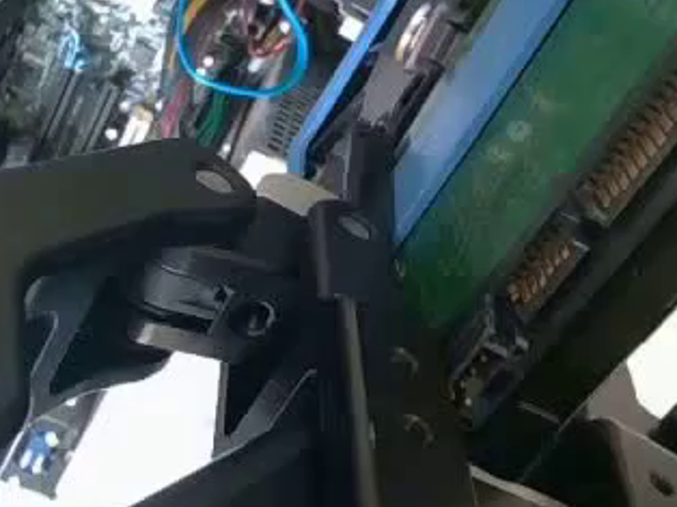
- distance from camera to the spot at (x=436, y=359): 3.7 in
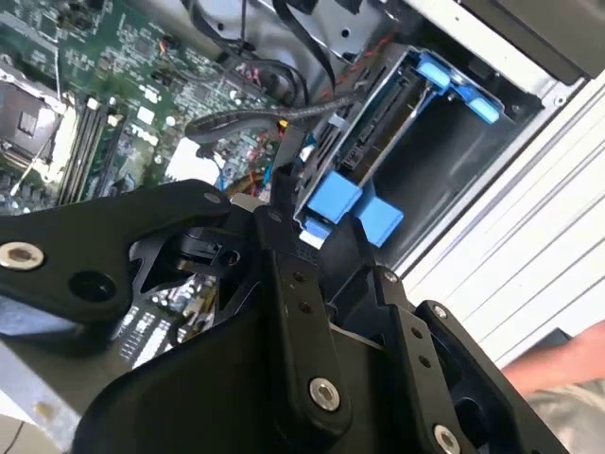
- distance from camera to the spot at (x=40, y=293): 2.4 in
